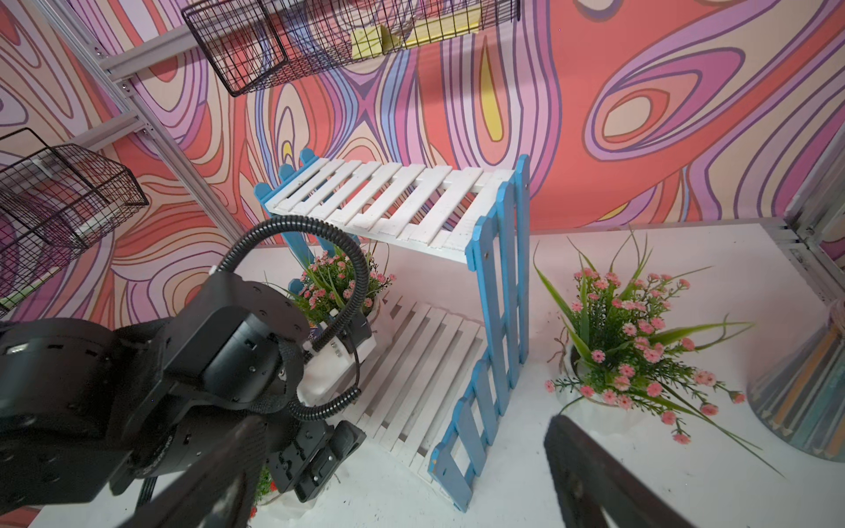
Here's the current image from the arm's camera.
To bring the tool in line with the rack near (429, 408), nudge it right.
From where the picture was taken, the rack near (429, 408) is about 16.1 in away.
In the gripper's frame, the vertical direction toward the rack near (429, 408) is down.
